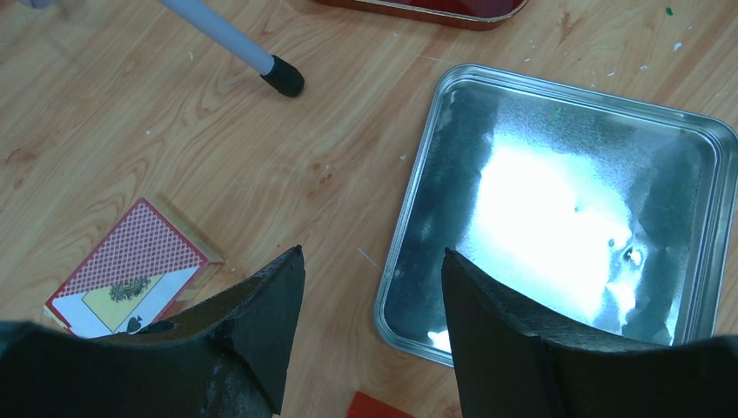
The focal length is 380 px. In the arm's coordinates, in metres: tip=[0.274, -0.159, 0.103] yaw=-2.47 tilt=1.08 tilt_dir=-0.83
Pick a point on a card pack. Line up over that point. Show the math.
Card pack: pixel (122, 283)
Spot straight below the gripper: (389, 266)
Gap right in the picture ≈ -0.165 m
Gap up in the picture ≈ -0.013 m
Picture right, in the arm's axes = (cos(yaw), sin(yaw)) = (cos(-2.47), sin(-2.47)) = (-0.783, -0.622)
Picture up, in the arm's axes = (-sin(yaw), cos(yaw)) = (0.622, -0.783)
Move = gap right × picture right + gap up × picture up = -0.165 × (-0.783, -0.622) + (-0.013) × (0.622, -0.783) = (0.121, 0.113) m
New position = tip + move = (0.274, -0.159) + (0.121, 0.113) = (0.395, -0.046) m
Distance to move = √(0.121² + 0.113²) = 0.166 m
Lined up before the move (within 0.02 m)? 0.166 ≥ 0.02, so no
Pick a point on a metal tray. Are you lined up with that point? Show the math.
Metal tray: pixel (566, 218)
Spot straight below the gripper: (389, 266)
Gap right in the picture ≈ 0.110 m
Gap up in the picture ≈ 0.030 m
Picture right, in the arm's axes = (cos(yaw), sin(yaw)) = (cos(-2.47), sin(-2.47)) = (-0.783, -0.622)
Picture up, in the arm's axes = (-sin(yaw), cos(yaw)) = (0.622, -0.783)
Move = gap right × picture right + gap up × picture up = 0.110 × (-0.783, -0.622) + 0.030 × (0.622, -0.783) = (-0.067, -0.092) m
New position = tip + move = (0.274, -0.159) + (-0.067, -0.092) = (0.207, -0.251) m
Distance to move = √((-0.067)² + (-0.092)²) = 0.114 m
Lined up (within 0.02 m)? 0.114 ≥ 0.02, so no
